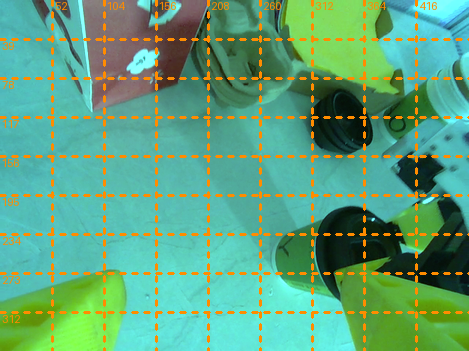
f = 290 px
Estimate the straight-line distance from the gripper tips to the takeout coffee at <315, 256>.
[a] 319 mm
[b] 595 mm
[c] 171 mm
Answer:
c
